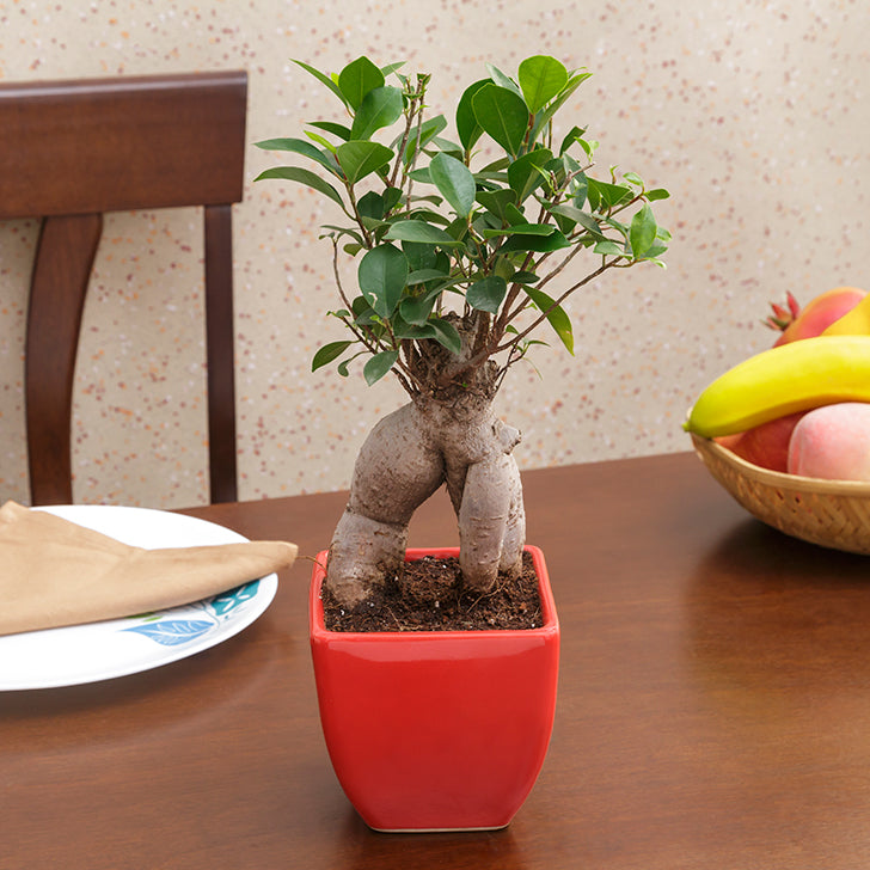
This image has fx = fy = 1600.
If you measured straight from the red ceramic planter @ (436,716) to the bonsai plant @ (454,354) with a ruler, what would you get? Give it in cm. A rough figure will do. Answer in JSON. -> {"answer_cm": 16}
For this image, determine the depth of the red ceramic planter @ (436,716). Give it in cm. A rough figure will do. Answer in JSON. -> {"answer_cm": 70}
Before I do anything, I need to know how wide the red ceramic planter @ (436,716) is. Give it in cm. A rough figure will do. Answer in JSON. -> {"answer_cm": 10}
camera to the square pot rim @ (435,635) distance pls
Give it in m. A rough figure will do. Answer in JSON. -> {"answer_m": 0.69}
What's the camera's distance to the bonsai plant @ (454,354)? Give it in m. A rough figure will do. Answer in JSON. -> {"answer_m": 0.71}
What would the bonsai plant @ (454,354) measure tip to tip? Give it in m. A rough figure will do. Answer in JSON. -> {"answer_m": 0.34}
